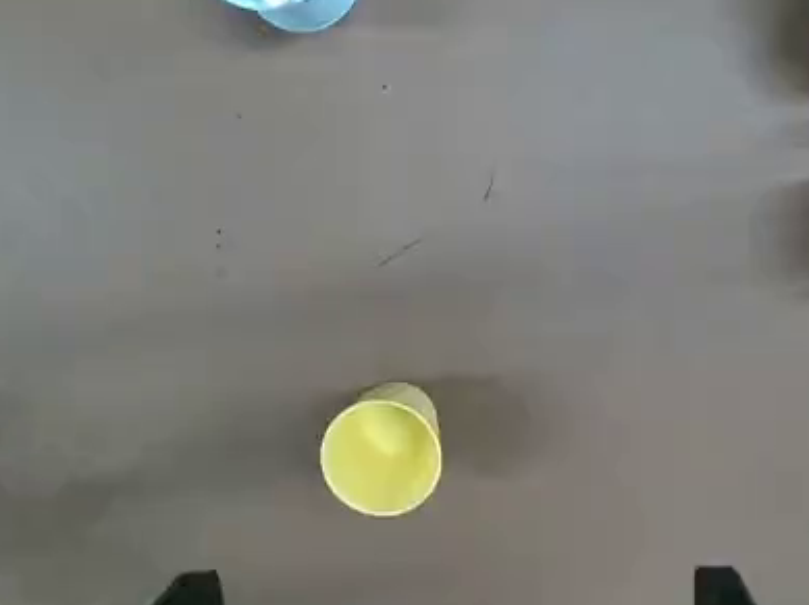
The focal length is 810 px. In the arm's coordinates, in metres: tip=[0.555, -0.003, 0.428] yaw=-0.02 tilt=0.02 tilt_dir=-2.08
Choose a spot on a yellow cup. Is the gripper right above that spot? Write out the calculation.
Yellow cup: pixel (379, 450)
Going straight down, the gripper lands at: (506, 287)
Gap right in the picture ≈ -0.090 m
Gap up in the picture ≈ -0.113 m
Picture right, in the arm's axes = (cos(yaw), sin(yaw)) = (cos(-0.02), sin(-0.02)) = (1.000, -0.020)
Picture up, in the arm's axes = (-sin(yaw), cos(yaw)) = (0.020, 1.000)
Move = gap right × picture right + gap up × picture up = -0.090 × (1.000, -0.020) + (-0.113) × (0.020, 1.000) = (-0.092, -0.111) m
Goal = tip + move = (0.555, -0.003) + (-0.092, -0.111) = (0.463, -0.114) m
Length of the move = √((-0.092)² + (-0.111)²) = 0.144 m
Lined up (within 0.02 m)? 0.144 ≥ 0.02, so no
